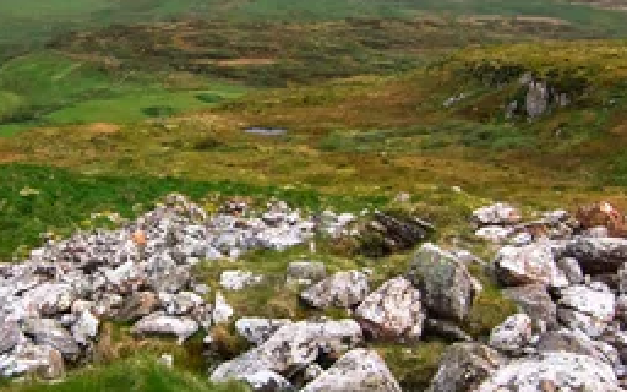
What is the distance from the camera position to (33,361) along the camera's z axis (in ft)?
40.8

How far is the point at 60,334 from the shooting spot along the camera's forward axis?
13645 mm

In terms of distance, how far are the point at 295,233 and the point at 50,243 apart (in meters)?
8.24

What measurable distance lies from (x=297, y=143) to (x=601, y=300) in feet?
191

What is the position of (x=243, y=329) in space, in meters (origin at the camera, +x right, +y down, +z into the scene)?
(-1.32, 2.43, 14.15)

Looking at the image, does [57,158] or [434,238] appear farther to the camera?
[57,158]

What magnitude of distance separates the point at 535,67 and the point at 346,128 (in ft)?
60.6

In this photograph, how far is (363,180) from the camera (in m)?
48.2

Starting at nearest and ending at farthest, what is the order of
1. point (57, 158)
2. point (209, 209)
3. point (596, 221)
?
point (596, 221) → point (209, 209) → point (57, 158)

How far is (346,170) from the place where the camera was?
5247cm

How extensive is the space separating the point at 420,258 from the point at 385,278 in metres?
1.00

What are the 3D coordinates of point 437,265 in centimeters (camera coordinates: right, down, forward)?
(217, 127, 1503)

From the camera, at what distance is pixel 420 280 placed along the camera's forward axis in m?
15.1

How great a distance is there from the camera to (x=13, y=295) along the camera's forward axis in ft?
57.1

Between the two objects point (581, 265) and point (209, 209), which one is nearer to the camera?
point (581, 265)

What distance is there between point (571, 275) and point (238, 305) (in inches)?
277

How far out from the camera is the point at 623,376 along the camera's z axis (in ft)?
41.9

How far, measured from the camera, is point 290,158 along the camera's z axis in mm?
59717

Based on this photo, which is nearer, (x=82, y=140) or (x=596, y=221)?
(x=596, y=221)

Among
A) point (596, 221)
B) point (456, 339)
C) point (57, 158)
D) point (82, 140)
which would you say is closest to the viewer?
point (456, 339)

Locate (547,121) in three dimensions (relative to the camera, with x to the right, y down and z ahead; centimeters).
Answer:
(1823, -614, 6664)

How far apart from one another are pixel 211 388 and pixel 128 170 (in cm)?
3999

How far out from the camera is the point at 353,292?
15180mm
